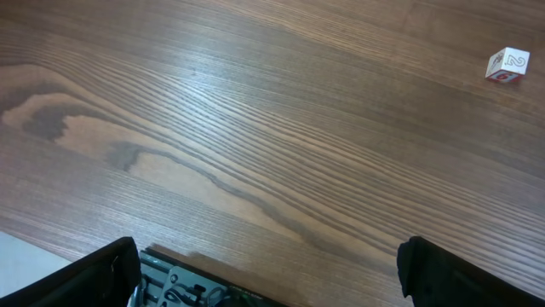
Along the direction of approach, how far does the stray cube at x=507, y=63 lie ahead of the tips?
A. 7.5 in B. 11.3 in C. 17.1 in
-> B.
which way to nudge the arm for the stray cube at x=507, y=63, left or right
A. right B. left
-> A.
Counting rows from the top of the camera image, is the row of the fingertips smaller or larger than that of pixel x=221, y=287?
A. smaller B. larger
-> A.
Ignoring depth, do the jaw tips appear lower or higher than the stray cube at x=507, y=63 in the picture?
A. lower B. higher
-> A.
